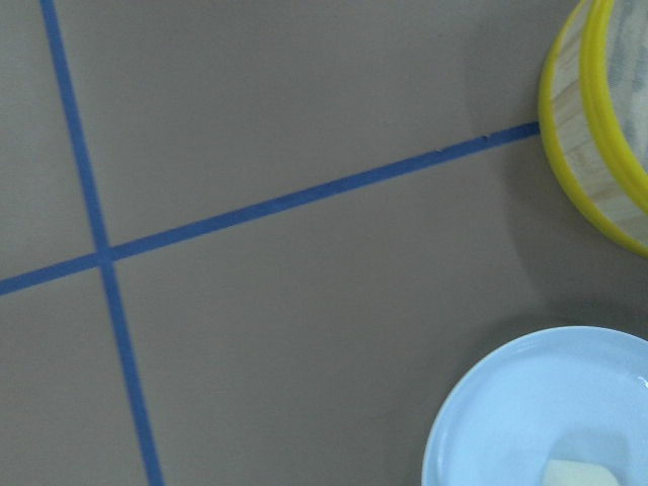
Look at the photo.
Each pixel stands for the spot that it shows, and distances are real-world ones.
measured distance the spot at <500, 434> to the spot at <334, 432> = 10.4 cm
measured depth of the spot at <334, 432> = 30.2 cm
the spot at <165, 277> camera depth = 31.4 cm
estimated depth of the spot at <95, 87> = 32.6 cm
